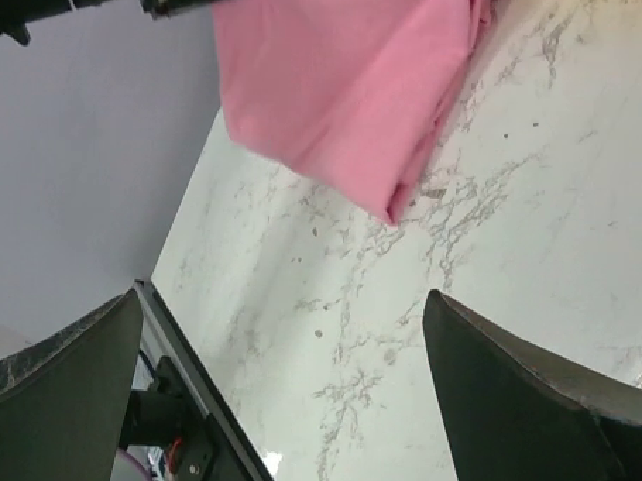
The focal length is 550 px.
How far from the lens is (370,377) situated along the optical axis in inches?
17.72

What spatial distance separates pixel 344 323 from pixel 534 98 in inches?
9.30

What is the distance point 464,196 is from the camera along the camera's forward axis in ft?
1.384

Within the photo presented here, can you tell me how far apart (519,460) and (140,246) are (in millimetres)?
864

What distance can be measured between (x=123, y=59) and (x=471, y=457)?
0.791 metres

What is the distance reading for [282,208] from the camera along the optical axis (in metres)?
0.615

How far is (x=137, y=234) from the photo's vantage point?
88.2cm

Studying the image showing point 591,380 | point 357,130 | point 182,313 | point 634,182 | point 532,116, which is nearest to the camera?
point 591,380

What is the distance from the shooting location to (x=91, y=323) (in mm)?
116

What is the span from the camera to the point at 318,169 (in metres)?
0.510

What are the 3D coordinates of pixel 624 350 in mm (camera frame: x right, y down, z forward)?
(166, 60, 311)

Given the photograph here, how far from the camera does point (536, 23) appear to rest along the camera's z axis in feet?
1.346

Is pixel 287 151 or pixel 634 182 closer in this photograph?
pixel 634 182

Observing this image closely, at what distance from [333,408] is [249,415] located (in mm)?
130

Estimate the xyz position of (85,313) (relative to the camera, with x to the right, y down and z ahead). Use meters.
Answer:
(-0.387, 0.120, 0.884)

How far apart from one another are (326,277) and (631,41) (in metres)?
0.302

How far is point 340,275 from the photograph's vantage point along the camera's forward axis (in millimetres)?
509

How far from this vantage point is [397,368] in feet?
1.415

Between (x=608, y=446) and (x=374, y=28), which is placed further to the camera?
(x=374, y=28)

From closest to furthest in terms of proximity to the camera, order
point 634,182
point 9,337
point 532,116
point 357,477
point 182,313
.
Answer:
point 634,182 < point 532,116 < point 357,477 < point 9,337 < point 182,313

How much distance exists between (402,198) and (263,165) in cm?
25.2

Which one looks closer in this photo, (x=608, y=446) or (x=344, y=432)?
(x=608, y=446)

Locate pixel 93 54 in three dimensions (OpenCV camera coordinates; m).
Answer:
(-0.319, -0.262, 0.750)
